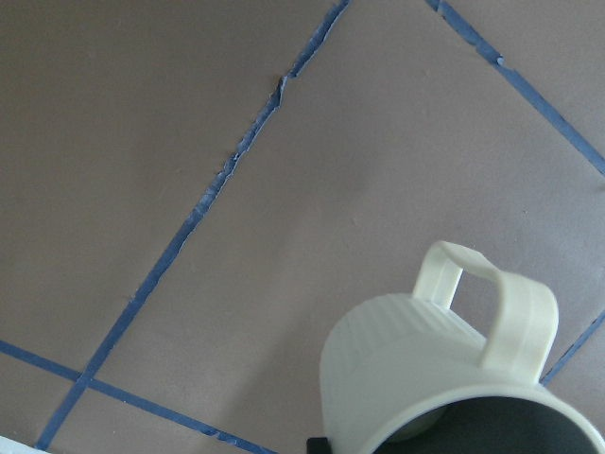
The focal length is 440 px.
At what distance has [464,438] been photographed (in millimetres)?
176

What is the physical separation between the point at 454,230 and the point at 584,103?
14.8cm

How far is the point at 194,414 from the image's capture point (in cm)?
38.7

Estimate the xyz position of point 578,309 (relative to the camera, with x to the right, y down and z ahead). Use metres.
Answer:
(0.273, 0.079, 0.434)

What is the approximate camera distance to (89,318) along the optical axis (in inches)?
13.36

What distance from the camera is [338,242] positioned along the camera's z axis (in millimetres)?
360

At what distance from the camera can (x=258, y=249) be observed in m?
0.35

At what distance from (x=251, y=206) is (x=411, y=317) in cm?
17.8

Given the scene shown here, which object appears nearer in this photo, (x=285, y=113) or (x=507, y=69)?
(x=285, y=113)

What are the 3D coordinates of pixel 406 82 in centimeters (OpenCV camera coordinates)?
(7.7, -10.9, 32.7)

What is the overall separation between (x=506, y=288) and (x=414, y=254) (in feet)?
0.74

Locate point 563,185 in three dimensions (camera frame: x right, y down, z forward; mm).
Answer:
(228, -38, 383)

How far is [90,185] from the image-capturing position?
1.010ft

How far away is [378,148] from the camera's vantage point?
1.115ft

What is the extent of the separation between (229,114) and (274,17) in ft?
0.23

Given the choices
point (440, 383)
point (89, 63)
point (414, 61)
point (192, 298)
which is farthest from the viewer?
point (192, 298)

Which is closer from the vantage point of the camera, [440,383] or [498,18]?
[440,383]

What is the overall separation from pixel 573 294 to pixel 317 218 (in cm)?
27.3

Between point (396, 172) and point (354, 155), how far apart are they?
0.127 ft

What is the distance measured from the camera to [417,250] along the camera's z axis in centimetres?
37.6

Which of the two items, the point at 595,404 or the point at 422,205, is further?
the point at 595,404

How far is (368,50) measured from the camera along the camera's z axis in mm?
315

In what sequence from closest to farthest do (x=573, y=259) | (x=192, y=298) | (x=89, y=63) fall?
(x=89, y=63), (x=192, y=298), (x=573, y=259)
